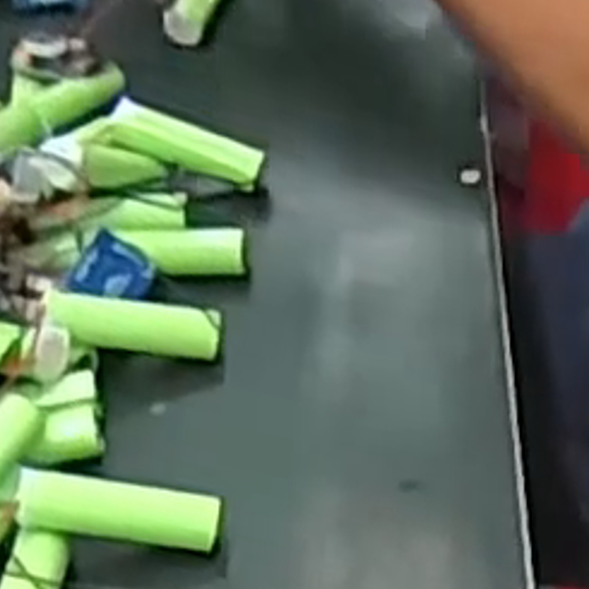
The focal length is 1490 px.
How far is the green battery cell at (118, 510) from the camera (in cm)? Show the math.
Opposite edges: (14, 493), (220, 525)
True size ≈ 5.3 cm
Apparent size = √((220 - 14)² + (525 - 493)²) = 208 px
Depth = focal length × true size / apparent size = 1490 × 5.3 / 208 = 38.0 cm
